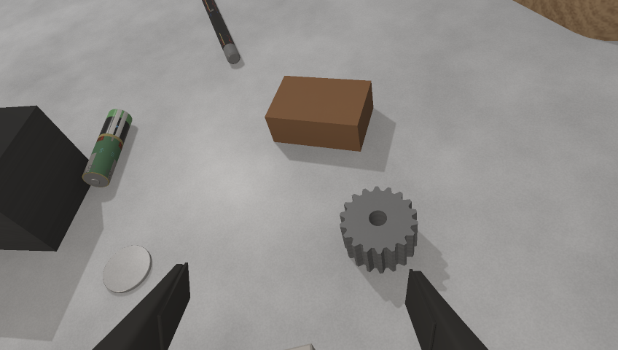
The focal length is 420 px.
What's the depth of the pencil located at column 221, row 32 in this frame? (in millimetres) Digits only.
298

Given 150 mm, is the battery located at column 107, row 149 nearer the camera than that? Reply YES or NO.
NO

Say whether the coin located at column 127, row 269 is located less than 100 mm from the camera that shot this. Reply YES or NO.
NO

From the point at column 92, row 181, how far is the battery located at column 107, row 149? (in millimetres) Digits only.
21

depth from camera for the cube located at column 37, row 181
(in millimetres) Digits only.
206

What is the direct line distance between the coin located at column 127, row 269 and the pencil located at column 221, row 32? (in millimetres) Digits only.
178

